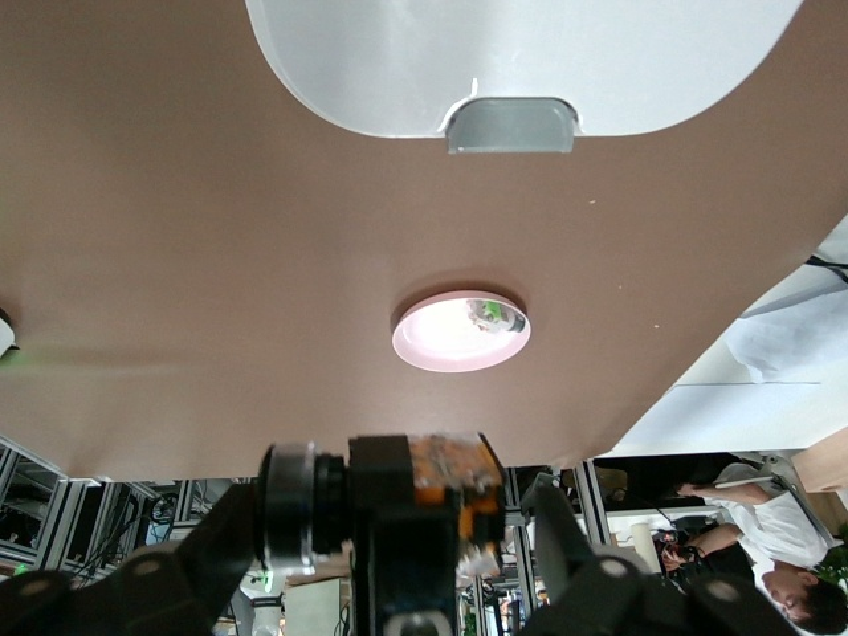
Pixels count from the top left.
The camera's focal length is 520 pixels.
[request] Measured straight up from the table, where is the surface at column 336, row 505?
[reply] 0.333 meters.
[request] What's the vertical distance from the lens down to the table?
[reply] 0.368 meters.
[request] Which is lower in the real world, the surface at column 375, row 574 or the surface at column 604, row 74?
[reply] The surface at column 604, row 74.
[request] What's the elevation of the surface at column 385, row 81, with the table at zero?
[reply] 0.153 meters.
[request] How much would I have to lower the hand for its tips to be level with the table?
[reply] 0.330 meters.
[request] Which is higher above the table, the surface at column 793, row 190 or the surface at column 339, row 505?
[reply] The surface at column 339, row 505.
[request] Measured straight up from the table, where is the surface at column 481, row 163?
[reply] 0.000 meters.
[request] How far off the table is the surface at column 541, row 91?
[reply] 0.153 meters.
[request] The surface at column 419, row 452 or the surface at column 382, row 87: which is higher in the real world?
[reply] The surface at column 419, row 452.
